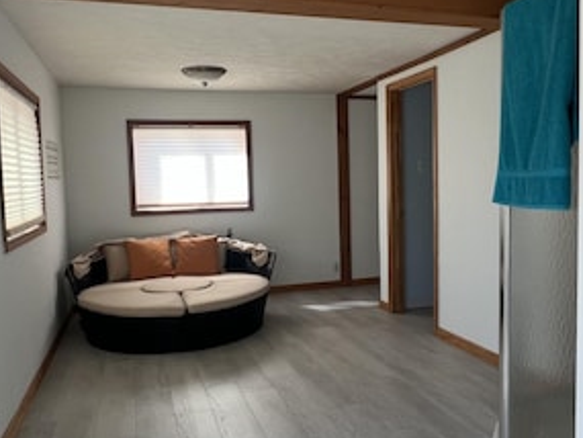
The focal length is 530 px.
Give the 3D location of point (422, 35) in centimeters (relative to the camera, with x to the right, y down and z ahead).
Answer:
(92, -128, 368)

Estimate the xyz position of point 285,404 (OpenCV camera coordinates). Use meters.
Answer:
(-0.03, 1.06, 3.05)

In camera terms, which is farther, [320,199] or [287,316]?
[320,199]

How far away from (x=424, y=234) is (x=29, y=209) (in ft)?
11.5

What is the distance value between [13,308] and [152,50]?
6.79 ft

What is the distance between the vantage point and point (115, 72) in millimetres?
4707

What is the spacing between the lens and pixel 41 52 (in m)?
3.99

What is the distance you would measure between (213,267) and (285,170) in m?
1.49

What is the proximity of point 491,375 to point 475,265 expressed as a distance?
2.55 feet

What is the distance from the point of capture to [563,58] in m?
1.65

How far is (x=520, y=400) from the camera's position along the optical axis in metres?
2.03

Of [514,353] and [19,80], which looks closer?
[514,353]

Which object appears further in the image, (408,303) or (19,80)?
(408,303)

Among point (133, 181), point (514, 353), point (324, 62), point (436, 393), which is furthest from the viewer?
point (133, 181)

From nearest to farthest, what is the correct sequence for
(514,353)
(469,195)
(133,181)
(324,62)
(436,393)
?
(514,353)
(436,393)
(469,195)
(324,62)
(133,181)

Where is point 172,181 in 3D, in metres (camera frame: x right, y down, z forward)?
(-1.28, -0.41, 5.78)

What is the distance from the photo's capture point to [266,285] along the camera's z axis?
4612 mm

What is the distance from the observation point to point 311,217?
6180mm

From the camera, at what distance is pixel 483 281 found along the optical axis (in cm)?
367

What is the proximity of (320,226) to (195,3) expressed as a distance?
4.19 m

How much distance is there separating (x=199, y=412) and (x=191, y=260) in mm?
2320

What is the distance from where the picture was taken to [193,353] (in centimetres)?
408

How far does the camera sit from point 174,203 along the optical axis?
578 centimetres
